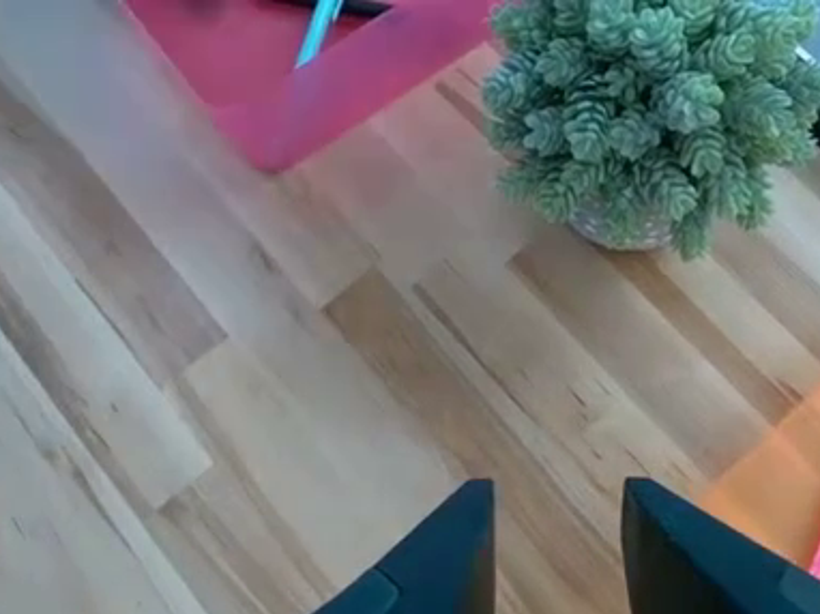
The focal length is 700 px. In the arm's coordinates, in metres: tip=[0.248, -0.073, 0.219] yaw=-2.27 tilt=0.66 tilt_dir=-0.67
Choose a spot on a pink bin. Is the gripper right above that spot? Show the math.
Pink bin: pixel (284, 108)
Spot straight below the gripper: (535, 572)
Gap right in the image ≈ -0.136 m
Gap up in the image ≈ 0.247 m
Image right, in the arm's axes = (cos(yaw), sin(yaw)) = (cos(-2.27), sin(-2.27)) = (-0.644, -0.765)
Image up, in the arm's axes = (-sin(yaw), cos(yaw)) = (0.765, -0.644)
Move = gap right × image right + gap up × image up = -0.136 × (-0.644, -0.765) + 0.247 × (0.765, -0.644) = (0.277, -0.055) m
New position = tip + move = (0.248, -0.073) + (0.277, -0.055) = (0.525, -0.128) m
Distance to move = √(0.277² + (-0.055)²) = 0.282 m
Lined up (within 0.02 m)? 0.282 ≥ 0.02, so no
